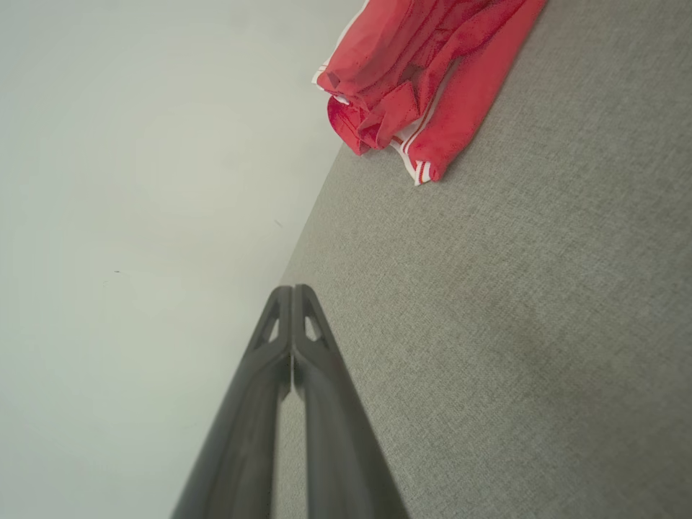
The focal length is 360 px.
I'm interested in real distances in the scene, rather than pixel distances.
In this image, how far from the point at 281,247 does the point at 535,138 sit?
1.611 feet

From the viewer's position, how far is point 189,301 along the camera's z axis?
0.611 meters

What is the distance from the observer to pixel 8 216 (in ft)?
1.550

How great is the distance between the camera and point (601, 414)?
0.133 m

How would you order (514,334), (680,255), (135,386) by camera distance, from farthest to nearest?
(135,386) → (514,334) → (680,255)

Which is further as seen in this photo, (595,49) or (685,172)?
(595,49)

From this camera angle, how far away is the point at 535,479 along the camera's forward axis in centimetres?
14.2

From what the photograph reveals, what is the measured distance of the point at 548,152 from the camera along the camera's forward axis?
19.3 centimetres

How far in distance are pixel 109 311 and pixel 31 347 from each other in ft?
0.439

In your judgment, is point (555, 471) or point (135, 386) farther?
point (135, 386)

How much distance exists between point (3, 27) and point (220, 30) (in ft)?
0.926

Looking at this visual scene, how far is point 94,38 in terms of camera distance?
0.460 metres

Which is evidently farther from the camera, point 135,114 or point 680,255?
point 135,114

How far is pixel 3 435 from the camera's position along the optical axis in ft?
1.653

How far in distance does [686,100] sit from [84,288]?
695mm

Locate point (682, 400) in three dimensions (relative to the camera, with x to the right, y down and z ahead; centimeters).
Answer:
(10.8, 4.5, 11.7)

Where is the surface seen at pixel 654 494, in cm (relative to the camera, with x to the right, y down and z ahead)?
(10.0, 7.6, 11.3)

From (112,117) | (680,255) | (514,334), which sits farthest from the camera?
(112,117)

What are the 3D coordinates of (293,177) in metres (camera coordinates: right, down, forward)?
(-0.089, -0.137, 0.600)

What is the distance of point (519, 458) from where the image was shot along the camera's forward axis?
149 millimetres

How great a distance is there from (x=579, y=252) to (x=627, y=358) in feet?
0.157

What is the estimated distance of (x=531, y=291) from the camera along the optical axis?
0.173 m

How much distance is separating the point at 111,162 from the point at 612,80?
23.79 inches
